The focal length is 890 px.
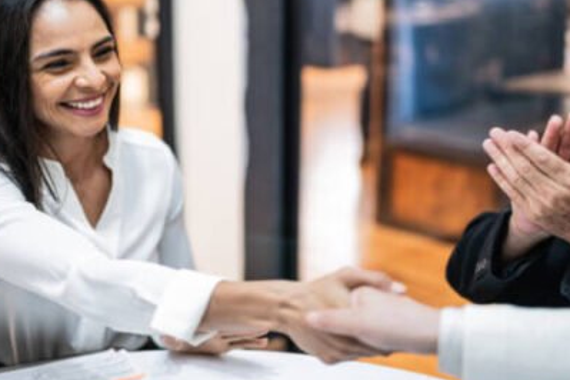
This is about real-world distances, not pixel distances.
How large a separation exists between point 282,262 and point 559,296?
1.68 metres

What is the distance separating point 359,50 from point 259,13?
505cm

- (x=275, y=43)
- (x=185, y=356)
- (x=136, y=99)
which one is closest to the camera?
(x=185, y=356)

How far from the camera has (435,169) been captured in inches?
159

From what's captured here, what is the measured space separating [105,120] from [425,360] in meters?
1.47

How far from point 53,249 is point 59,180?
0.86 feet

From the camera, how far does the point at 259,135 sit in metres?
3.12

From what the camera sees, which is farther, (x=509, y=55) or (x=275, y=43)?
(x=509, y=55)

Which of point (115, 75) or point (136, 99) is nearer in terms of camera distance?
point (115, 75)

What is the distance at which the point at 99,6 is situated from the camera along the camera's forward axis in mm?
1669

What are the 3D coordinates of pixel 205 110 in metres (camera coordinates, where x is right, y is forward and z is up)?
(-0.29, 3.24, 0.29)

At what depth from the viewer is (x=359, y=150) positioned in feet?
18.2

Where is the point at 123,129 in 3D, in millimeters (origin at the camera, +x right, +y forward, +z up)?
(-342, 1880, 129)

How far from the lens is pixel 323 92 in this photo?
745cm

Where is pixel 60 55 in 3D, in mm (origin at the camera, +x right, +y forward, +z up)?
(-402, 1582, 242)

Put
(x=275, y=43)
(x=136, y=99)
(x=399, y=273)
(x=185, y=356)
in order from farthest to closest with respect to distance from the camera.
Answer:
(x=136, y=99) → (x=399, y=273) → (x=275, y=43) → (x=185, y=356)

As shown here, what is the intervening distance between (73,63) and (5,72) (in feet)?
0.40

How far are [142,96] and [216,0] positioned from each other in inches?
98.2

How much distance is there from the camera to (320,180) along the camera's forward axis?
496cm

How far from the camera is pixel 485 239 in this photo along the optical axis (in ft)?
5.54

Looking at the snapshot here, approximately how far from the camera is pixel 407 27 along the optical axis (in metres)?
4.14

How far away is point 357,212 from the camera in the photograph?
14.6 ft
